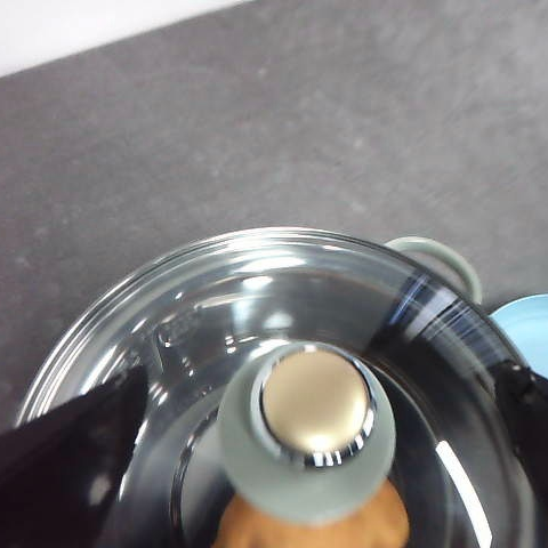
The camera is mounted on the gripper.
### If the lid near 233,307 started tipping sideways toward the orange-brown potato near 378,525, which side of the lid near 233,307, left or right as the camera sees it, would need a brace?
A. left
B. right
B. right

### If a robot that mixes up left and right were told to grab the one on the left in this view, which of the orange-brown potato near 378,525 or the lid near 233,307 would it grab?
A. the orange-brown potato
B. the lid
A. the orange-brown potato

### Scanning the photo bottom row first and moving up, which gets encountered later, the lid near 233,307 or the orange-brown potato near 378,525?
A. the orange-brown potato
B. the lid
B. the lid

